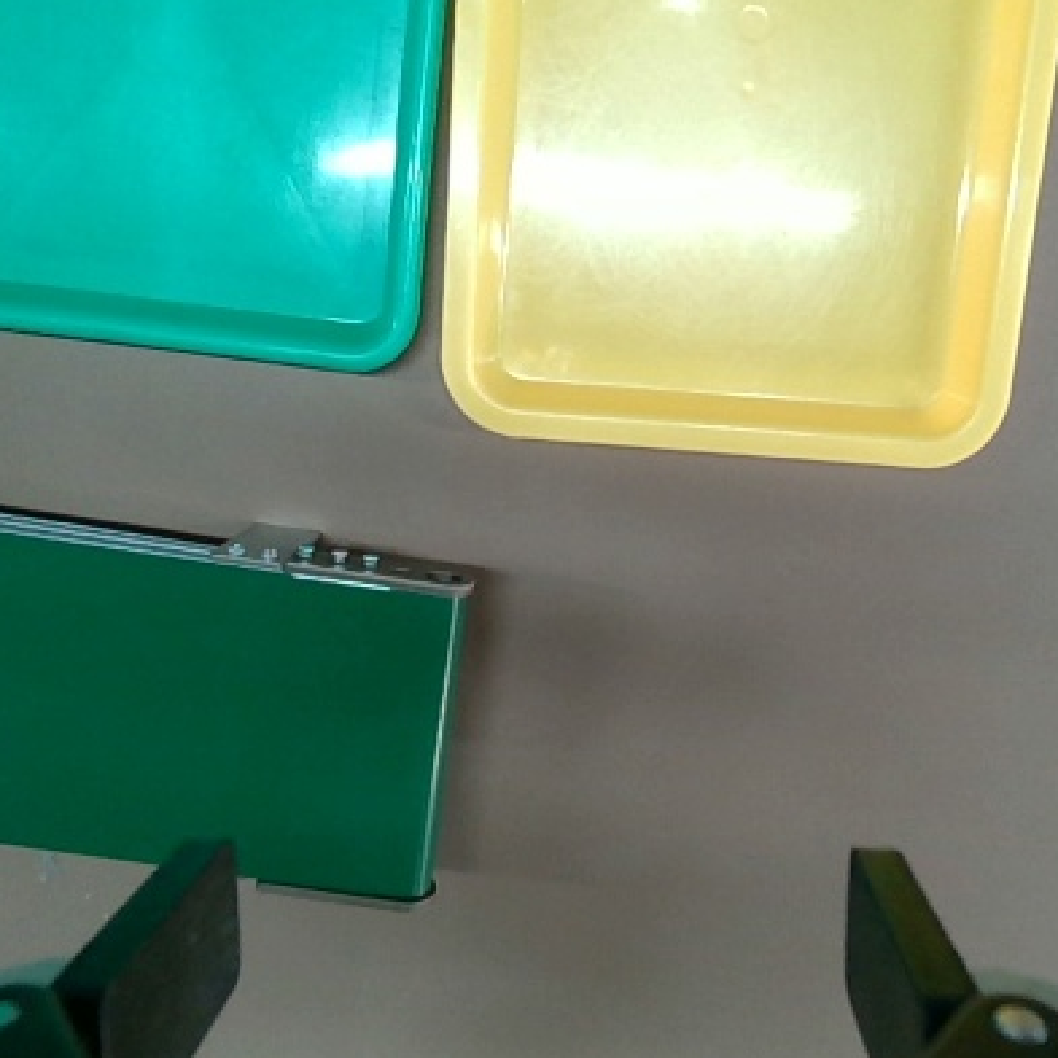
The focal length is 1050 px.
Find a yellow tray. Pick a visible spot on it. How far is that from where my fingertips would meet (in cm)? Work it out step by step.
Where the fingertips would meet: at (552, 873), depth ≈ 16.4 cm
Yellow tray: at (755, 71), depth ≈ 48.2 cm
Ahead = object depth - fingertip depth = 48.2 - 16.4 = 31.8 cm
Right of the fingertips ≈ 7.3 cm
Down from the fingertips ≈ -25.6 cm
Straight-line distance = sqrt(ahead^2 + right^2 + down^2) = sqrt(31.8^2 + 7.3^2 + (-25.6)^2) = 41.5 cm
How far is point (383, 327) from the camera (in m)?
0.488
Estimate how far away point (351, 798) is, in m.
0.477
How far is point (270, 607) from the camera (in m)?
0.458
